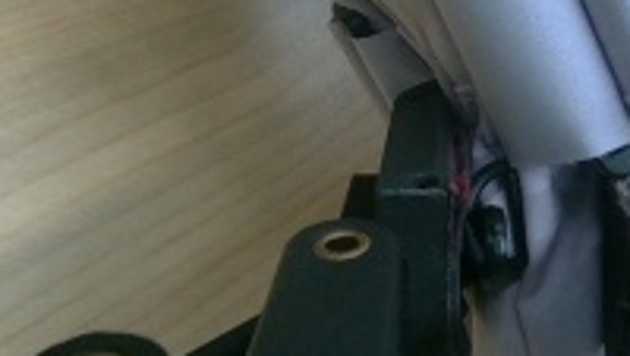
depth of the spot at (168, 332): 0.171 m
depth of the spot at (11, 348): 0.162 m
depth of the spot at (39, 244): 0.170 m
depth of the spot at (146, 23): 0.195 m
